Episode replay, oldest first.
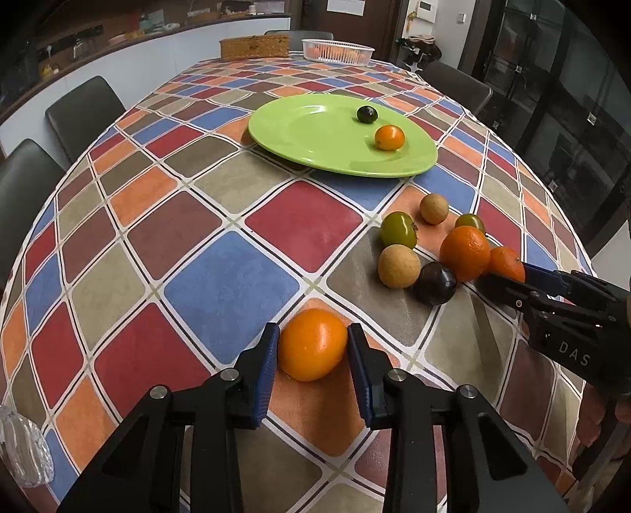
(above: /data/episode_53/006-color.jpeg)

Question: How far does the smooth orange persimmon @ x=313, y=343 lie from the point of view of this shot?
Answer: approximately 10.3 cm

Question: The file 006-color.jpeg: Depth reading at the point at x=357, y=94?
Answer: approximately 37.5 cm

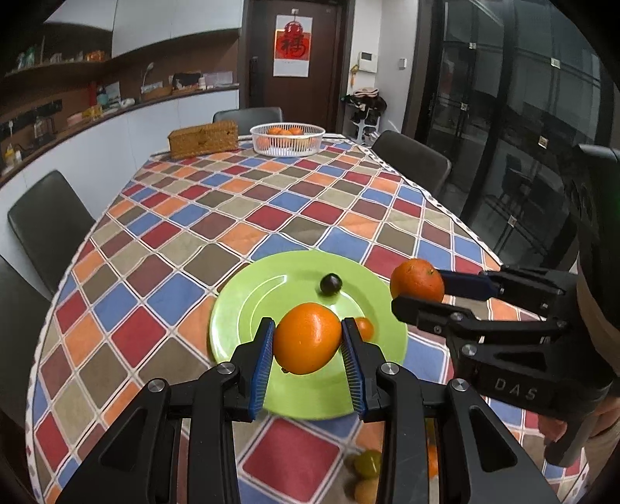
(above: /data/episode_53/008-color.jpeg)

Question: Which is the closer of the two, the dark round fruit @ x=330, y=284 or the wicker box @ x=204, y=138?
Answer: the dark round fruit

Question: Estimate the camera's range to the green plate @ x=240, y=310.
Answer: approximately 26.2 cm

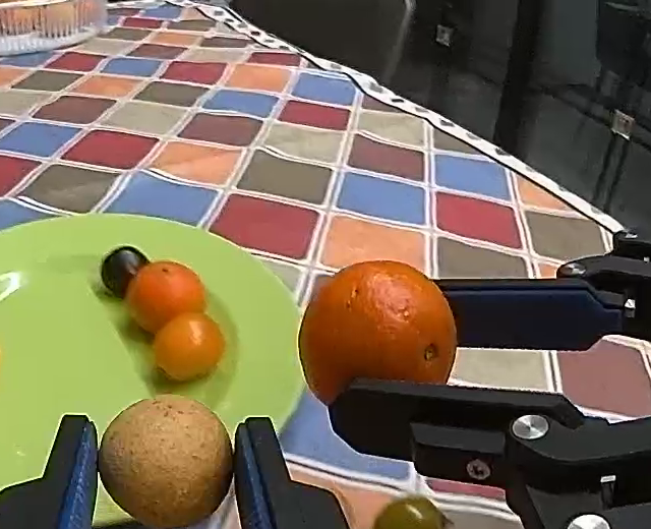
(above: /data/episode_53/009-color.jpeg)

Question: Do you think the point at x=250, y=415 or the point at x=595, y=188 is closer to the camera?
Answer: the point at x=250, y=415

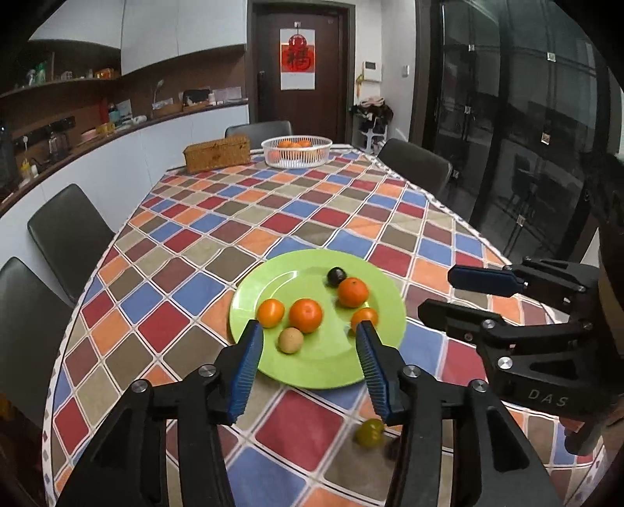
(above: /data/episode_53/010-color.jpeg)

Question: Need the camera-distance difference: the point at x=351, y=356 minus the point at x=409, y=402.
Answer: approximately 18.0 cm

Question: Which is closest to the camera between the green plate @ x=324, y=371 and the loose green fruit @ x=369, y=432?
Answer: the loose green fruit

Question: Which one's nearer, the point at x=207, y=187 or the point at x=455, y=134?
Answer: the point at x=207, y=187

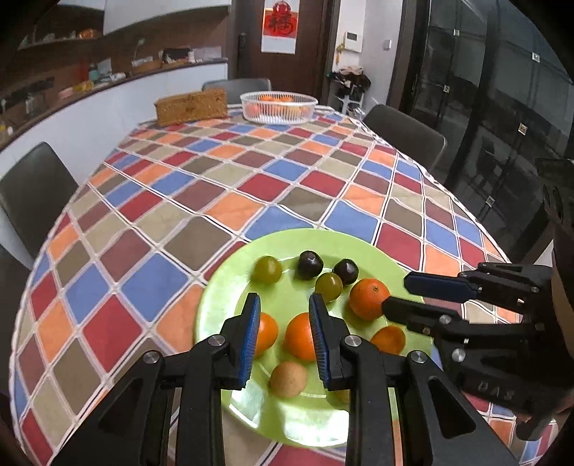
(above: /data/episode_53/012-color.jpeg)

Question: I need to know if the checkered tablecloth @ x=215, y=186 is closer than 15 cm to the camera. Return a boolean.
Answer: false

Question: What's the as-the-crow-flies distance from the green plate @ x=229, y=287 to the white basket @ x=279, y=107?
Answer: approximately 57.6 cm

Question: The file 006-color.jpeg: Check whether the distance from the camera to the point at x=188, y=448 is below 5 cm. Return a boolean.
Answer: false

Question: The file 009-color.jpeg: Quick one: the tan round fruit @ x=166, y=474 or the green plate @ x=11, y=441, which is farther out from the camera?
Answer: the green plate

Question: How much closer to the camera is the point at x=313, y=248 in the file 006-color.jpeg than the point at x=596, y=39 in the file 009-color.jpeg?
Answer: 114.9 cm

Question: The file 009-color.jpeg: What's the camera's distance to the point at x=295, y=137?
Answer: approximately 55.7 cm

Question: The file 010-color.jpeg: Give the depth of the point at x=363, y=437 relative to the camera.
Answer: approximately 17.0 cm

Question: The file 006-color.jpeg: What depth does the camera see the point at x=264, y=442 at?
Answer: approximately 9.8 cm

